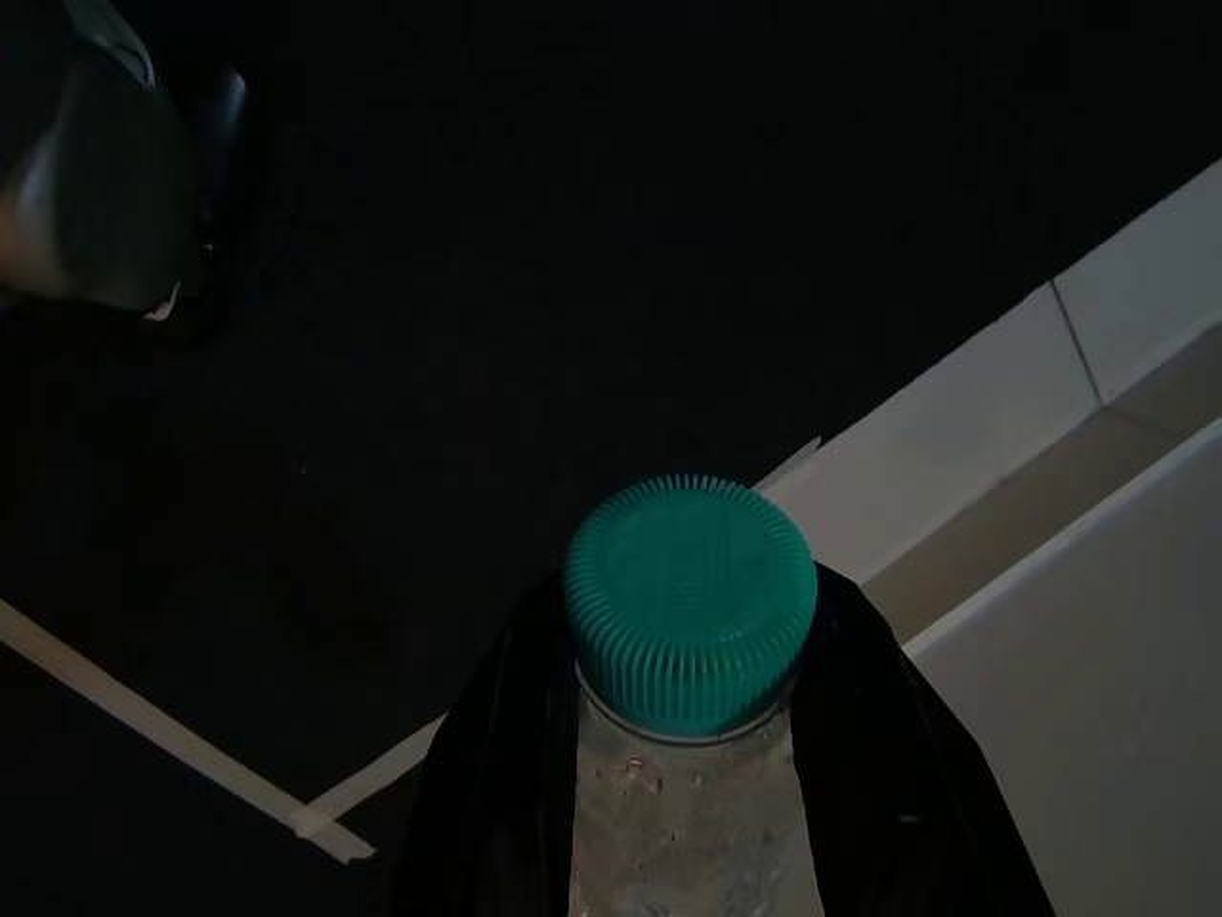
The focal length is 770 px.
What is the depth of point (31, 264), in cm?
28.5
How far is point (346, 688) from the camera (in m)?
0.602
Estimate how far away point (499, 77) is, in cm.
49.3
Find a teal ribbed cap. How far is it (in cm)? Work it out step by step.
Location: (690, 574)
Edges: (691, 476), (691, 736)
Size in the image = 736 - 476 = 260 px
Physical size ~ 3.0 cm
Distance from the camera = focal length * physical size / size in the image = 770 * 3.0 / 260 = 8.9 cm
